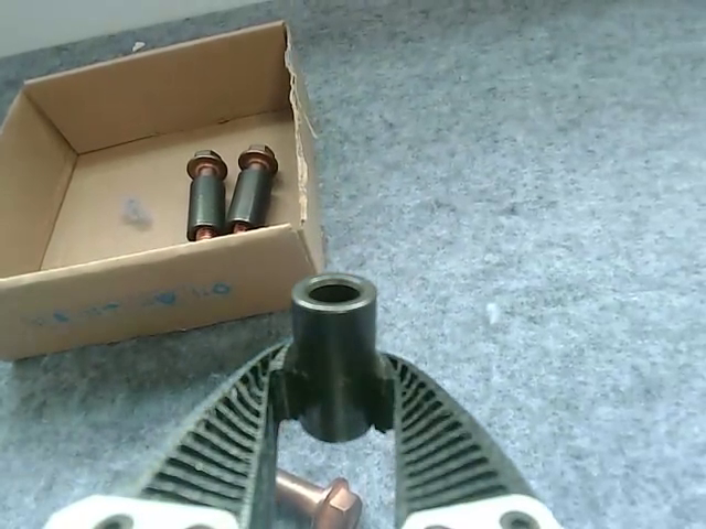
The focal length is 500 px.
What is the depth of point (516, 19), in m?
0.322
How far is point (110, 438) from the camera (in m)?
0.200
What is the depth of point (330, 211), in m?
0.252
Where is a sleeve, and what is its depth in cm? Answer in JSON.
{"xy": [334, 317], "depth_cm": 9.8}
